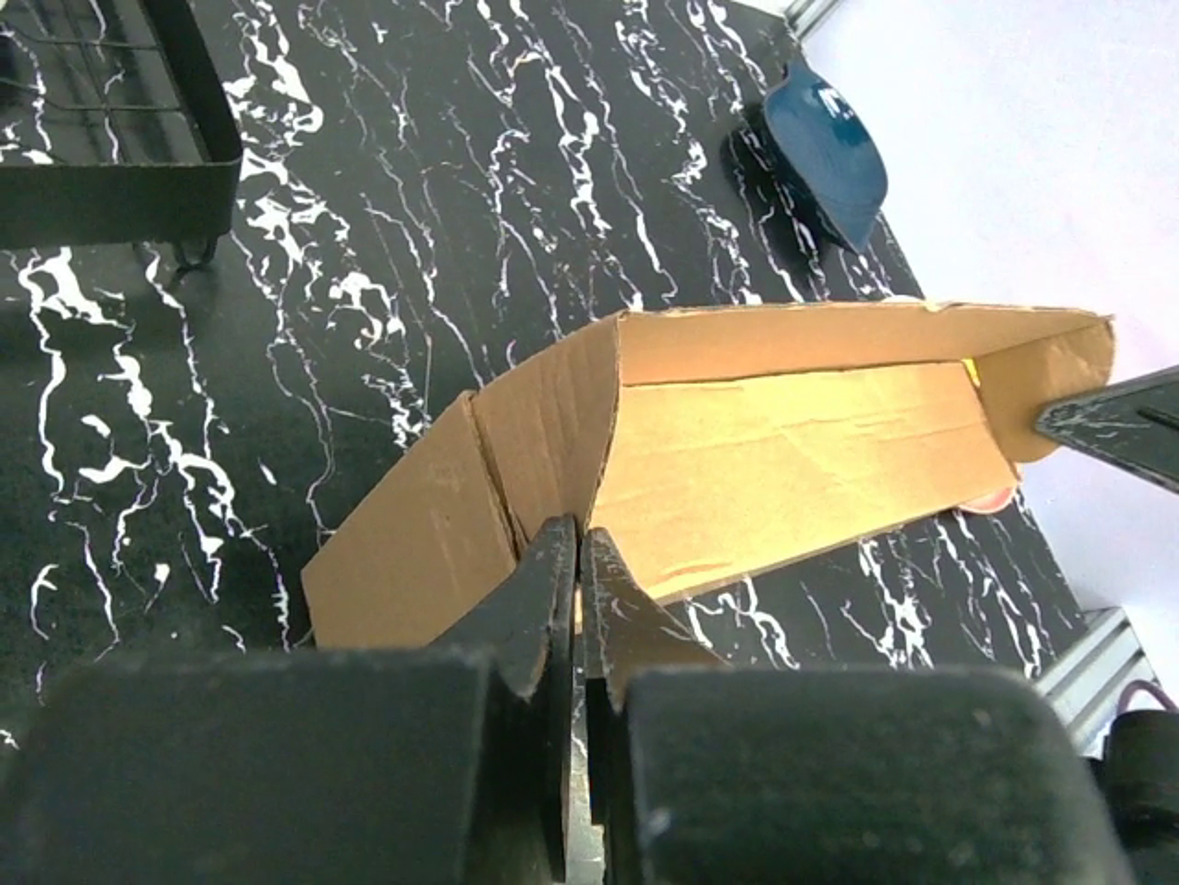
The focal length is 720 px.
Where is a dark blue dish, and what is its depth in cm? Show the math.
Pixel: (829, 161)
Edges: (774, 89), (874, 218)
Size in the image = √((874 − 774)² + (218 − 89)²) = 163 px
Actual size ≈ 15.0 cm
Depth = focal length × actual size ÷ size in the image = 720 × 15.0 ÷ 163 = 66.3 cm
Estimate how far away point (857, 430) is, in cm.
24.1
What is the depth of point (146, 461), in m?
0.300
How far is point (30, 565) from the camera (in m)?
0.268
